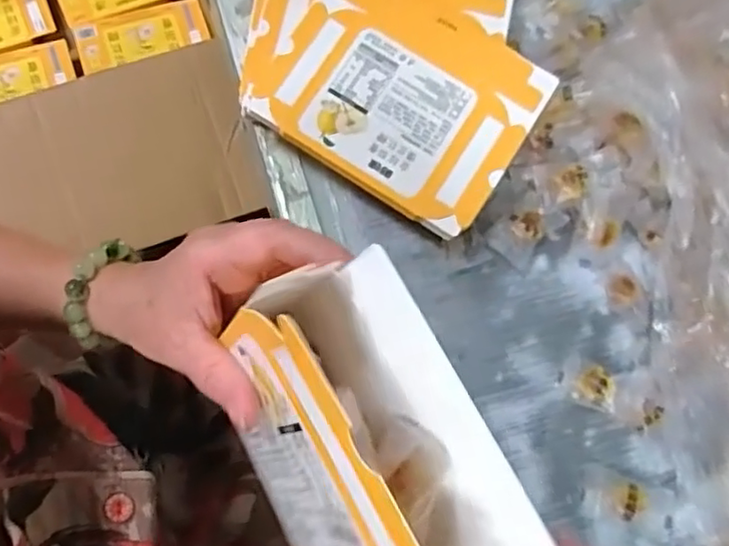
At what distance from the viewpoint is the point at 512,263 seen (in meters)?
0.450

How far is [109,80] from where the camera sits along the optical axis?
0.566 metres

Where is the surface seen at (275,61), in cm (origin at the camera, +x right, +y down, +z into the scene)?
(-6.2, -14.4, 43.2)

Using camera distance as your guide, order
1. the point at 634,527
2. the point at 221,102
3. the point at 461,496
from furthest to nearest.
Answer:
the point at 221,102 > the point at 634,527 > the point at 461,496

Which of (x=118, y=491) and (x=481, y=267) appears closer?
(x=118, y=491)

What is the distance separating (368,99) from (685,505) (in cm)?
33.0

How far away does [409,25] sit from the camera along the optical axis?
449mm

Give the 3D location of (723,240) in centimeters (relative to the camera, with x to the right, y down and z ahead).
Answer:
(21.2, -1.9, 41.4)

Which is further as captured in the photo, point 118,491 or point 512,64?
point 512,64

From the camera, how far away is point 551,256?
0.463m

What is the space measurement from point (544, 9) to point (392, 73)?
0.493ft

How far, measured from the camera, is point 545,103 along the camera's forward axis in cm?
45.6

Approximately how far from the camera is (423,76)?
0.444 metres

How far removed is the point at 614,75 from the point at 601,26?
82 millimetres

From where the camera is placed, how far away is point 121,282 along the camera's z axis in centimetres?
26.6

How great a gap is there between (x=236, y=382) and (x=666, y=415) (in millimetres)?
322

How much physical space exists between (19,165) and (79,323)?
0.382m

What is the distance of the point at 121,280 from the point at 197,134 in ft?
1.205

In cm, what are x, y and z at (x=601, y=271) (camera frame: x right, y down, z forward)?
(16.1, 0.0, 46.5)

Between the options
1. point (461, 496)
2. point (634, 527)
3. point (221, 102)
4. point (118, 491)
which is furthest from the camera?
point (221, 102)

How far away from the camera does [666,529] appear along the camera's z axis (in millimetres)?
418

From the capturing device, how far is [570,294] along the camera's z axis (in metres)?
0.460

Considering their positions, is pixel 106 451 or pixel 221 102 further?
pixel 221 102
